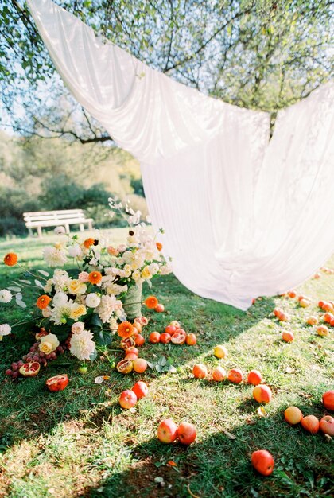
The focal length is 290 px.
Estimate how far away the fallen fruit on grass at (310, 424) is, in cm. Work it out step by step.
Endpoints: (300, 423), (319, 423)
Physical size: about 9.8 cm
Size in pixels = 319 - 300 = 19 px
Distance from the camera = focal length * physical size / size in pixels = 290 * 9.8 / 19 = 149.6 cm
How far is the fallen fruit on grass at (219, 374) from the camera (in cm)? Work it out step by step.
Endpoints: (218, 366), (218, 382)
Physical size: about 10.4 cm
Size in pixels = 382 - 366 = 16 px
Distance from the camera = focal length * physical size / size in pixels = 290 * 10.4 / 16 = 188.5 cm
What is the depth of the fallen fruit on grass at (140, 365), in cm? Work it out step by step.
Endpoints: (140, 358), (140, 373)
Physical size: about 10.8 cm
Size in pixels = 373 - 358 = 15 px
Distance from the camera = focal length * physical size / size in pixels = 290 * 10.8 / 15 = 208.8 cm
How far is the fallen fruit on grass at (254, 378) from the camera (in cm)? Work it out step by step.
Endpoints: (254, 369), (254, 386)
Physical size: about 10.8 cm
Size in pixels = 386 - 369 = 17 px
Distance from the camera = focal length * physical size / size in pixels = 290 * 10.8 / 17 = 184.2 cm
